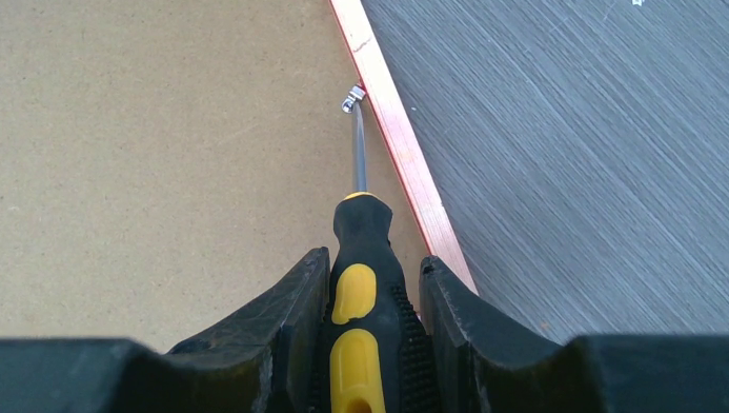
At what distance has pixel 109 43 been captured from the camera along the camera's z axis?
0.25 meters

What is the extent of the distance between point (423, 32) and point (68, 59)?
7.72 inches

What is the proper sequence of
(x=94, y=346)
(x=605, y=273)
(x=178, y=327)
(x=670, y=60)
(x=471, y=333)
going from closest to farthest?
(x=94, y=346) < (x=471, y=333) < (x=178, y=327) < (x=605, y=273) < (x=670, y=60)

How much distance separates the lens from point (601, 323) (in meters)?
0.24

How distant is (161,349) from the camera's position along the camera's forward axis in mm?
223

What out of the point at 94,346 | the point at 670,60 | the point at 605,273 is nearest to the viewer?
the point at 94,346

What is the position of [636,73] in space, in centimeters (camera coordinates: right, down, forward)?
(16.7, -8.1, 27.0)

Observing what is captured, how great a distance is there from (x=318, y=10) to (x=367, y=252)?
0.18m

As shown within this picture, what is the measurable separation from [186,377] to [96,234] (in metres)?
0.22

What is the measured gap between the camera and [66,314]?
0.23 m

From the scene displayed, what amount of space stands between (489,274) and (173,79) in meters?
0.20

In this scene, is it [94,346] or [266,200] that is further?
[266,200]

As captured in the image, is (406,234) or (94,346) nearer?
(94,346)

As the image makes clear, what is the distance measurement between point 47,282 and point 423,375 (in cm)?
20.8

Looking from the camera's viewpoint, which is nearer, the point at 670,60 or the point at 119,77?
the point at 119,77

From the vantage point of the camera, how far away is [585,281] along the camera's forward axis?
0.24 m

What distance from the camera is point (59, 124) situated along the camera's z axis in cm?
24.2

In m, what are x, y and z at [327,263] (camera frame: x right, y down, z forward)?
(-0.011, 0.018, 0.140)

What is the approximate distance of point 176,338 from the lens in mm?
224

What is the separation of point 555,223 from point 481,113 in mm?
76

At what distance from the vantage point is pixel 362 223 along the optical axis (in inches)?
5.76

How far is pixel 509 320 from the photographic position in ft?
0.29

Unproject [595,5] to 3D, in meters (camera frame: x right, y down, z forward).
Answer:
(0.145, -0.126, 0.278)
